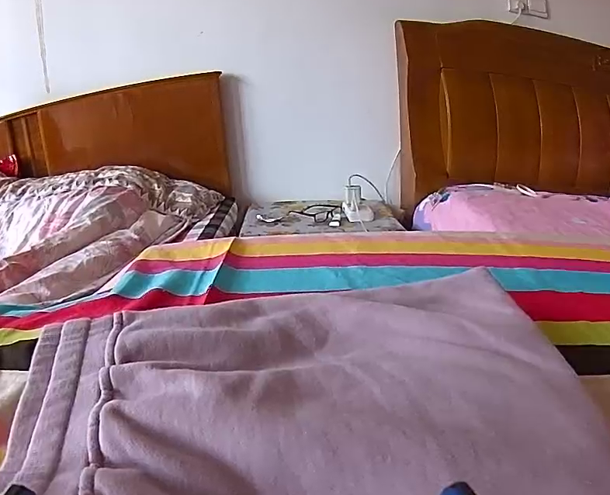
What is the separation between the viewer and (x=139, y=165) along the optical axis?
1629 mm

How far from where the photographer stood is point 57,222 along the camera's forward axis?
125.1 cm

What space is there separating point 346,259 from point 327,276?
5.3cm

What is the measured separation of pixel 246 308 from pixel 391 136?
1.47m

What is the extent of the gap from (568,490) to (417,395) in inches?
3.66

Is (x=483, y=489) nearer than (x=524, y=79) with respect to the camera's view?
Yes

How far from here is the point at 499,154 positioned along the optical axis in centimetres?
153.3

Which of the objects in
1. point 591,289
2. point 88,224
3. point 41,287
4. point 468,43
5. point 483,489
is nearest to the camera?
point 483,489

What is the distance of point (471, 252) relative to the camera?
0.57 meters

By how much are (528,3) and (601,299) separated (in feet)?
5.14

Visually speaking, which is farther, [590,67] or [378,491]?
[590,67]

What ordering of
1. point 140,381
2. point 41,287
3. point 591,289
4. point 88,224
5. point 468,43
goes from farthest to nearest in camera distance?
point 468,43
point 88,224
point 41,287
point 591,289
point 140,381

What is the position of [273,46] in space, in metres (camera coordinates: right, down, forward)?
(-0.088, -0.708, 1.577)

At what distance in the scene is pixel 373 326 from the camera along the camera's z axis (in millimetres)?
305

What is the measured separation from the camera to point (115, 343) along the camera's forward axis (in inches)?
10.57

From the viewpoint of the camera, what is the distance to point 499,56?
4.883 feet

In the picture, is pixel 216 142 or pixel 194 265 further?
pixel 216 142

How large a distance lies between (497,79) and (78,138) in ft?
4.81

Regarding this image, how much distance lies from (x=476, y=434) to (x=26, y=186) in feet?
5.34

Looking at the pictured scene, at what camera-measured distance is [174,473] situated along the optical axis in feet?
0.59

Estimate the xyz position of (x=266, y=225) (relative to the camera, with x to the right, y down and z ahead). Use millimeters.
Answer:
(-114, -67, 1450)

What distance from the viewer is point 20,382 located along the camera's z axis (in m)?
0.31

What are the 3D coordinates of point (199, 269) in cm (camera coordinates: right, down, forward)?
(-11.8, 2.4, 53.5)
